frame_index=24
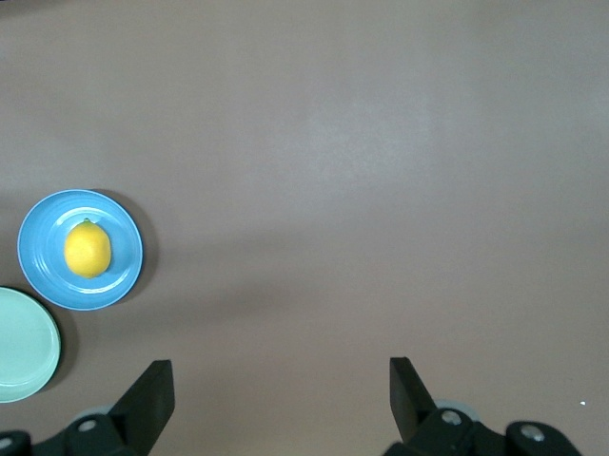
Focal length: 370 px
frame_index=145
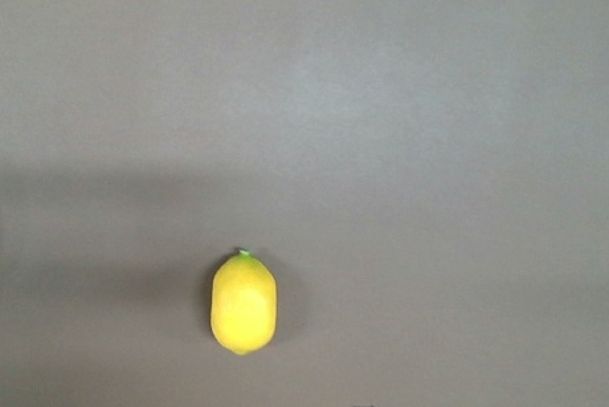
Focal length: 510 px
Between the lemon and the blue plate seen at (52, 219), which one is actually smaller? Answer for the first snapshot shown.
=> the lemon
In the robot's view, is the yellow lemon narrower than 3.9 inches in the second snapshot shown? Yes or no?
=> yes
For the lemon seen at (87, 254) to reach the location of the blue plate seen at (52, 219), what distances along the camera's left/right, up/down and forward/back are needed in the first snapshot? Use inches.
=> left: 3.3 inches / up: 2.1 inches / forward: 1.6 inches
